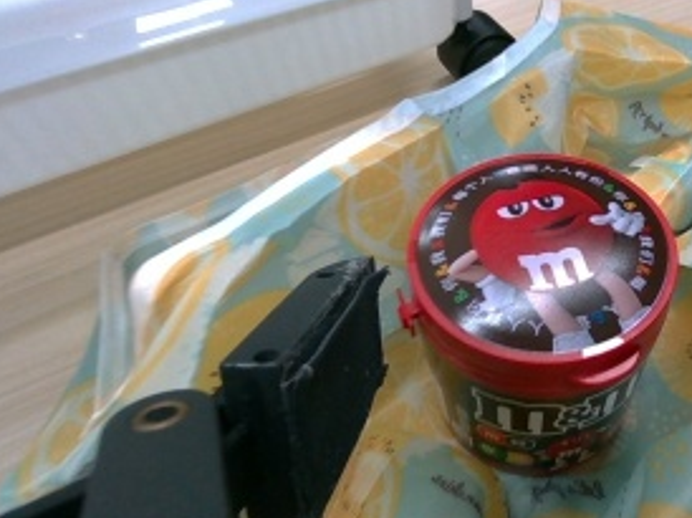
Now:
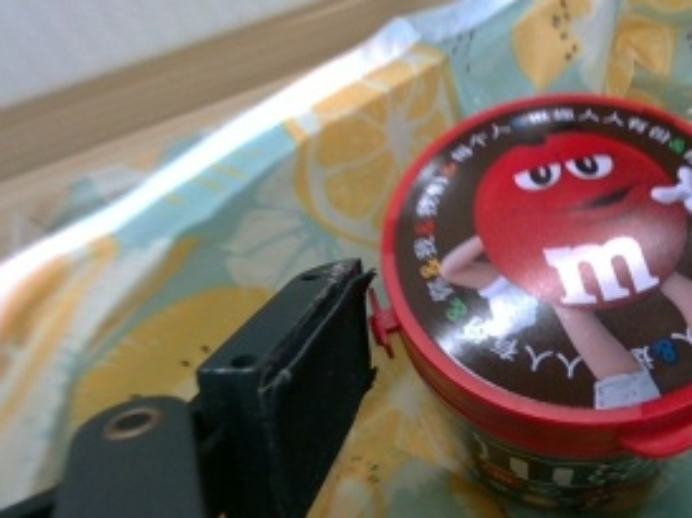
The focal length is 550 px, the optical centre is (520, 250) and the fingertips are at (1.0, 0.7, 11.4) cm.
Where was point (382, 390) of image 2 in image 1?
[391, 387]
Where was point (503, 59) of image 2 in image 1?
[484, 126]
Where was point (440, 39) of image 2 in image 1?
[437, 113]
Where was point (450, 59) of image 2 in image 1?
[445, 127]
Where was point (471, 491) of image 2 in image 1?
[467, 458]
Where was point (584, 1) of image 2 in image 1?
[542, 84]
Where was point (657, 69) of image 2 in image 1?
[606, 132]
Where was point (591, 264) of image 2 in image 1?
[549, 265]
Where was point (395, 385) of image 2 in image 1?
[402, 383]
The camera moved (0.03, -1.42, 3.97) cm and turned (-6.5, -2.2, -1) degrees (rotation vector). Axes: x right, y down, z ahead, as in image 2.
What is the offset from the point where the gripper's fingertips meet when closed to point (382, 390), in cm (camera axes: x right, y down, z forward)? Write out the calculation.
Same point in image 1: (391, 387)
Lens distortion: small
With the camera's turn undone = (391, 387) rotated by (6.5, 2.2, 1) degrees = (414, 319)
Shift in y = 319 − 390 = -71 px
Pixels from centre = 319 − 250 = 69 px
Depth = (focal length × move down − pixels from centre × move ahead) / shift = (550 × (-1.42) − 69 × 3.97) / (-71) = (-781 − 273.93) / (-71) = -1054.93 / (-71) = 14.9 cm
Right of the camera = (x − centre x) × depth / focal length = (382 − 520) × 14.9 / 550 = -3.7 cm
Down from the camera = (y − centre y) × depth / focal length = (390 − 250) × 14.9 / 550 = 3.8 cm
From the fingertips = (right, down, depth) − fingertips = (-3.7, 3.8, 14.9) − (1.0, 0.7, 11.4) = (-4.7, 3.1, 3.5) cm
Would closing now pinch that exact spot? no
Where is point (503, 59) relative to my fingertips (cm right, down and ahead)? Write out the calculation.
Same point in image 1: (484, 126)
Lens distortion: small
With the camera's turn undone = (484, 126) rotated by (6.5, 2.2, 1) degrees = (507, 58)
Shift in x = 507 − 503 = 4 px, too small to triangulate
Depth ≈ 12.9 cm
Right of the camera = (x − centre x) × depth / focal length = (503 − 520) × 12.9 / 550 = -0.4 cm
Down from the camera = (y − centre y) × depth / focal length = (59 − 250) × 12.9 / 550 = -4.5 cm
From the fingertips = (right, down, depth) − fingertips = (-0.4, -4.5, 12.9) − (1.0, 0.7, 11.4) = (-1.4, -5.2, 1.5) cm
Would closing now pinch that exact spot? no
